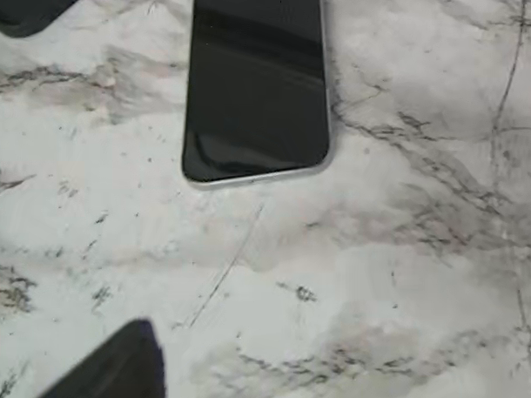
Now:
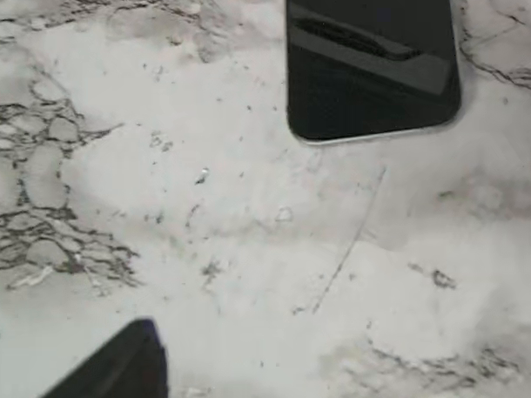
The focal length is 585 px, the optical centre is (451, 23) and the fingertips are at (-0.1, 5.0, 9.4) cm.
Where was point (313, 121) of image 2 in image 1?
[203, 165]
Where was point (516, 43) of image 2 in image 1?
[379, 105]
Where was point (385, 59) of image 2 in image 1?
[269, 117]
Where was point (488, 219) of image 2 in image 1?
[347, 244]
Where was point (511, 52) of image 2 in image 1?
[374, 113]
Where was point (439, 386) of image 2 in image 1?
[295, 383]
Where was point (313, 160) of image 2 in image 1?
[202, 200]
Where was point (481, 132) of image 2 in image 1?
[345, 175]
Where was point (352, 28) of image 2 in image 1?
[243, 95]
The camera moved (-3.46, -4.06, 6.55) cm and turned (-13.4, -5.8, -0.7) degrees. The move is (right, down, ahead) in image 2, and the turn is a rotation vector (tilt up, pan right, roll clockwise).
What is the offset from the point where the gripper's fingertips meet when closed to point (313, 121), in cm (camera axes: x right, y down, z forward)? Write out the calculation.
Same point in image 1: (203, 165)
Lens distortion: small
Without the rotation = (203, 165) rotated by (13.4, 5.8, 0.7) degrees = (275, 20)
Disparity in y = 20 - 121 = -101 px
Pixels from centre = 20 - 23 = -3 px
Depth = (focal length * move down - pixels from centre * move ahead) / disparity = (585 * (-4.06) - (-3) * 6.55) / (-101) = (-2375.1 - (-19.65)) / (-101) = -2355.45 / (-101) = 23.3 cm
Right of the camera ~ -5.5 cm
Down from the camera ~ 3.7 cm
From the fingertips = (right, down, depth) - fingertips = (-5.5, 3.7, 23.3) - (-0.1, 5.0, 9.4) = (-5.4, -1.3, 13.9) cm
Between the fingers? no
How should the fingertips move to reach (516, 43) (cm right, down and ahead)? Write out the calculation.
Same point in image 1: (379, 105)
Lens distortion: small
Without the rotation = (379, 105) rotated by (13.4, 5.8, 0.7) degrees = (439, -33)
Disparity in x = 439 - 516 = -77 px
Pixels from centre = 439 - 451 = -12 px
Depth = (focal length * move right - pixels from centre * move ahead) / disparity = (585 * (-3.46) - (-12) * 6.55) / (-77) = (-2024.1 - (-78.6)) / (-77) = -1945.5 / (-77) = 25.3 cm
Right of the camera = (x - centre x) * depth / focal length = (516 - 451) * 25.3 / 585 = 2.8 cm
Down from the camera = (y - centre y) * depth / focal length = (43 - 23) * 25.3 / 585 = 0.9 cm
From the fingertips = (right, down, depth) - fingertips = (2.8, 0.9, 25.3) - (-0.1, 5.0, 9.4) = (2.9, -4.1, 15.9) cm
Between the fingers? no
